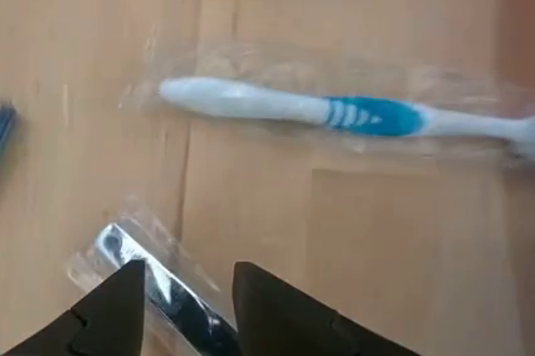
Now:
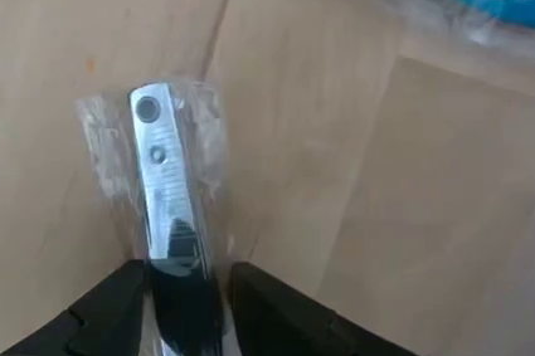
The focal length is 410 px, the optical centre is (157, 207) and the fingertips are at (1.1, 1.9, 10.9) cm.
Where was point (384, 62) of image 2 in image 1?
[303, 175]
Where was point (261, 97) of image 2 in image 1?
[223, 215]
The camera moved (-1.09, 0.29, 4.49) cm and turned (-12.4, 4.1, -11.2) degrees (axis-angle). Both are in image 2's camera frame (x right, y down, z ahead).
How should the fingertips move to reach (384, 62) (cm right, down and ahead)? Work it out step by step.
Match in image 1: (303, 175)
Lens distortion: small
Without the rotation = (303, 175) rotated by (12.4, -4.1, 11.2) degrees = (287, 112)
Parallax in x = 287 - 384 = -97 px
Pixels from centre = 287 - 157 = 130 px
Depth = (focal length · move right - pixels from centre · move ahead) / parallax = (410 · (-1.09) - 130 · 4.49) / (-97) = (-446.9 - 583.7) / (-97) = -1030.6 / (-97) = 10.6 cm
Right of the camera = (x - centre x) · depth / focal length = (384 - 157) · 10.6 / 410 = 5.9 cm
Down from the camera = (y - centre y) · depth / focal length = (62 - 207) · 10.6 / 410 = -3.7 cm
Offset = (right, down, depth) - fingertips = (5.9, -3.7, 10.6) - (1.1, 1.9, 10.9) = (4.8, -5.6, -0.3) cm
Is that point where the fingertips would close? no
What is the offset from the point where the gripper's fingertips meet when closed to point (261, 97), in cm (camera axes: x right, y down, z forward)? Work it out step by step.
Match in image 1: (223, 215)
Lens distortion: small
Without the rotation = (223, 215) rotated by (12.4, -4.1, 11.2) degrees = (200, 136)
Parallax in x = 200 - 261 = -61 px
Pixels from centre = 200 - 157 = 43 px
Depth = (focal length · move right - pixels from centre · move ahead) / parallax = (410 · (-1.09) - 43 · 4.49) / (-61) = (-446.9 - 193.07) / (-61) = -639.97 / (-61) = 10.5 cm
Right of the camera = (x - centre x) · depth / focal length = (261 - 157) · 10.5 / 410 = 2.7 cm
Down from the camera = (y - centre y) · depth / focal length = (97 - 207) · 10.5 / 410 = -2.8 cm
Offset = (right, down, depth) - fingertips = (2.7, -2.8, 10.5) - (1.1, 1.9, 10.9) = (1.6, -4.7, -0.4) cm
Is that point where the fingertips would close? no
